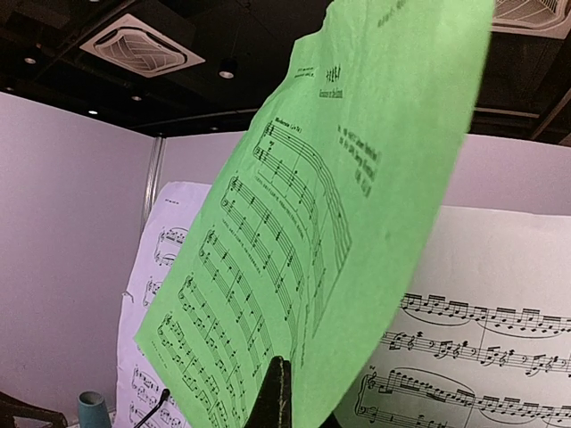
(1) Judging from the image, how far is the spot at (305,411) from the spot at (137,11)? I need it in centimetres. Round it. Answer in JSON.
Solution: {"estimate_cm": 270}
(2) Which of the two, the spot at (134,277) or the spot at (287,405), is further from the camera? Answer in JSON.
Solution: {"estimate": "spot at (134,277)"}
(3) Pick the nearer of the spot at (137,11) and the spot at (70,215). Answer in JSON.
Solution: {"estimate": "spot at (70,215)"}
